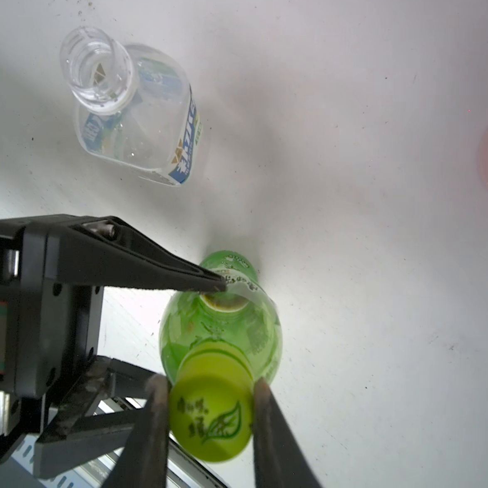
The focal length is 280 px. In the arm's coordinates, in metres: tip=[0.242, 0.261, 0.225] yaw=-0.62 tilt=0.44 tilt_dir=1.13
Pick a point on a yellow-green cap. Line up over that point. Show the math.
Yellow-green cap: at (212, 389)
Spot straight below the gripper: (210, 396)
Gap right in the image ≈ 0.002 m
Gap up in the image ≈ 0.005 m
Image right, in the arm's axes = (cos(yaw), sin(yaw)) = (cos(-0.62), sin(-0.62)) = (0.814, -0.581)
Image up, in the arm's axes = (-sin(yaw), cos(yaw)) = (0.581, 0.814)
Move = gap right * image right + gap up * image up = 0.002 * (0.814, -0.581) + 0.005 * (0.581, 0.814) = (0.005, 0.003) m
Goal = tip + move = (0.242, 0.261) + (0.005, 0.003) = (0.247, 0.264) m
Distance to move = sqrt(0.005^2 + 0.003^2) = 0.006 m
Already lined up (within 0.02 m)? 0.006 < 0.02, so yes
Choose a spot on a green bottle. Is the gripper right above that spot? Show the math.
Green bottle: at (221, 330)
Spot straight below the gripper: (210, 396)
Gap right in the image ≈ 0.002 m
Gap up in the image ≈ 0.009 m
Image right, in the arm's axes = (cos(yaw), sin(yaw)) = (cos(-0.62), sin(-0.62)) = (0.814, -0.581)
Image up, in the arm's axes = (-sin(yaw), cos(yaw)) = (0.581, 0.814)
Move = gap right * image right + gap up * image up = 0.002 * (0.814, -0.581) + 0.009 * (0.581, 0.814) = (0.007, 0.006) m
Goal = tip + move = (0.242, 0.261) + (0.007, 0.006) = (0.249, 0.267) m
Distance to move = sqrt(0.007^2 + 0.006^2) = 0.009 m
Lined up (within 0.02 m)? 0.009 < 0.02, so yes
